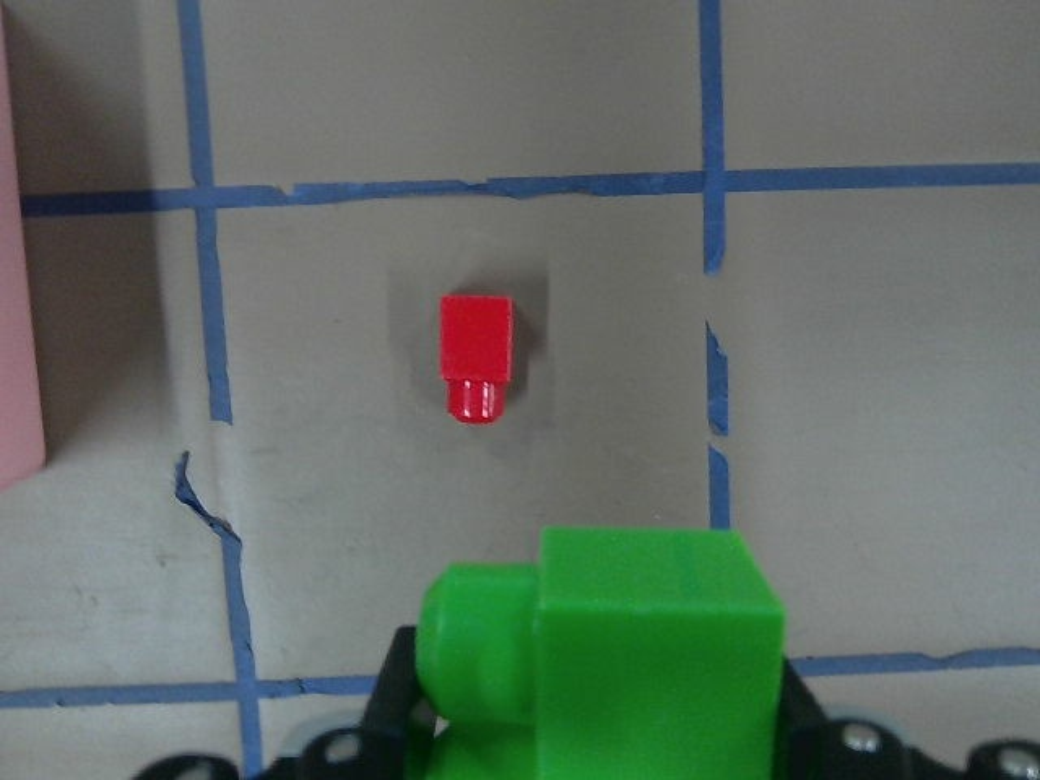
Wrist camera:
<question>Can you estimate how long the red block at <475, 320> is (cm)? A rough figure will do. Tell me briefly.</question>
<answer>Roughly 6 centimetres.</answer>
<question>The red block at <475, 320> — how wide is it in reality (cm)? A rough figure will do. Tell me briefly.</question>
<answer>That'd be about 3 centimetres.</answer>
<question>Depth estimate for the red block at <475, 320>, please. Use cm. A rough figure will do. Tell me briefly.</question>
<answer>Somewhere near 32 centimetres.</answer>
